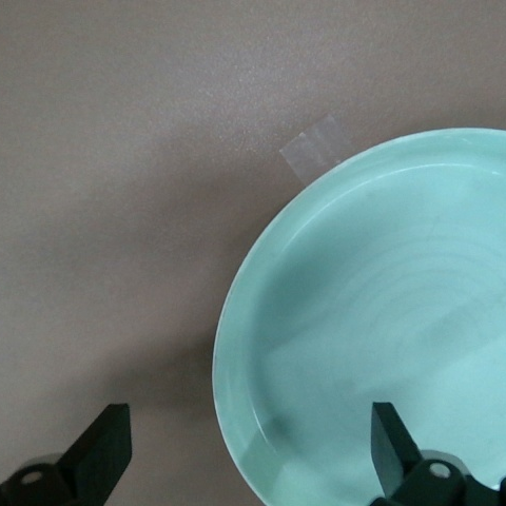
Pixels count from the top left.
Prompt: From the fingertips, how would one move along the gripper's axes to arrive at the green plate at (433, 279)?
Response: right 7.4 cm, up 5.3 cm, forward 0.5 cm

